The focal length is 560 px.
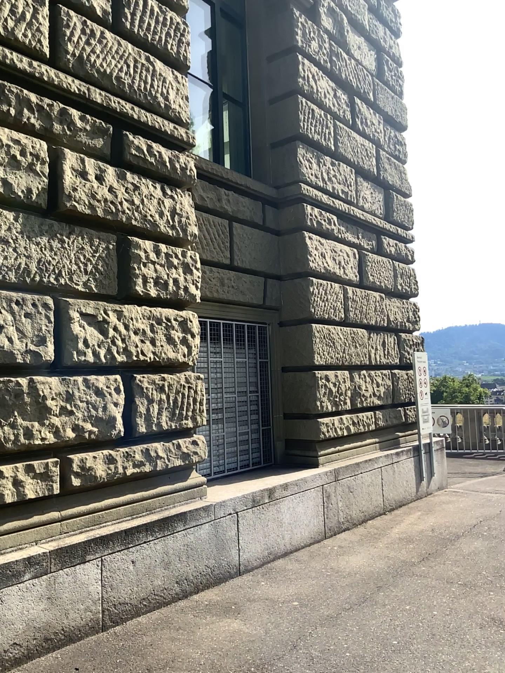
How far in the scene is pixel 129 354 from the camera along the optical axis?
13.1 feet

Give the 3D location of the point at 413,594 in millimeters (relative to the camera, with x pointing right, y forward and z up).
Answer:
(1156, 4008, -1897)

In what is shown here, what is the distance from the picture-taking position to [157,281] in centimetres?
427

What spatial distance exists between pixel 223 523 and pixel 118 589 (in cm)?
105

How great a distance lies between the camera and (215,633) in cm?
338

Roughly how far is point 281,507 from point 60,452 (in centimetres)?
221

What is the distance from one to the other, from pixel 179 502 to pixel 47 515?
1098 mm

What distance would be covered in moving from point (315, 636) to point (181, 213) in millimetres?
3181

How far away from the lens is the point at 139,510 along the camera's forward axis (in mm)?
3936

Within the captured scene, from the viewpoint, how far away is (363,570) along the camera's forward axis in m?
4.54

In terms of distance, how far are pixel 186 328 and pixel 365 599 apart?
2.37 m

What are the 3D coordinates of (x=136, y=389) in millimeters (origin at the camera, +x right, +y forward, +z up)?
(-823, 4023, -430)

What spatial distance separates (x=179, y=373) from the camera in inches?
171

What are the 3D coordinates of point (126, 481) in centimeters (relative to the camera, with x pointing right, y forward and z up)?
(-87, 388, -105)

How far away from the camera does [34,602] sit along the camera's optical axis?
311 centimetres

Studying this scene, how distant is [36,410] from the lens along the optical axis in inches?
134

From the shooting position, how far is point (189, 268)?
455 centimetres
